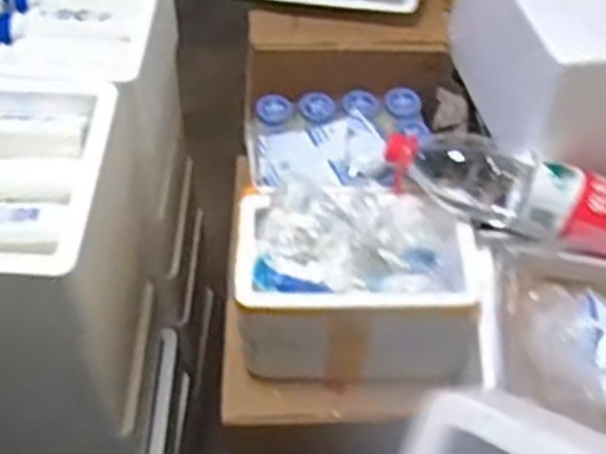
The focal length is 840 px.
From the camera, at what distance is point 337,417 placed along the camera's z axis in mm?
973

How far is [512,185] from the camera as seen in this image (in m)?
0.90

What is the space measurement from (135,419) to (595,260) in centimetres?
58.5

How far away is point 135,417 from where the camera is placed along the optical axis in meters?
1.06

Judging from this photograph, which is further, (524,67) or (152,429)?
(152,429)

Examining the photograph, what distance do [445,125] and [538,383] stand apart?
1.13 metres

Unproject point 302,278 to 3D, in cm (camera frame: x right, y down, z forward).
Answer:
(0.0, 5.3, 87.1)

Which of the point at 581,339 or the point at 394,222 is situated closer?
the point at 581,339

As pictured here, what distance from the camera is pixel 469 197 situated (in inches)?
35.94

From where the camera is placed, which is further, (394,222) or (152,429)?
(152,429)

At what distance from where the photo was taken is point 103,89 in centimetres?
82.3

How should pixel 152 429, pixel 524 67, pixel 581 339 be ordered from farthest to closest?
pixel 152 429 > pixel 524 67 > pixel 581 339

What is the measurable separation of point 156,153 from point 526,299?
0.46 metres

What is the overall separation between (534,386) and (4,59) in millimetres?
618

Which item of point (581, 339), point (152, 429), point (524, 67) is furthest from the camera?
point (152, 429)

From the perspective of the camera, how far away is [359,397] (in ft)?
3.21

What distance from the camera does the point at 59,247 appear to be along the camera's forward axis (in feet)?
2.38

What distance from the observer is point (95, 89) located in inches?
32.48

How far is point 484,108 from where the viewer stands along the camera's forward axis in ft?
3.34

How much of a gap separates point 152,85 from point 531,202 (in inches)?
16.84

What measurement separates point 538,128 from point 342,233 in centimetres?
23.8

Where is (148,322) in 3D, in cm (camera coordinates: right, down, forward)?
(-20.1, 12.4, 111.1)

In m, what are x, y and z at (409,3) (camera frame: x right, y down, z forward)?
(0.136, -0.286, 1.068)
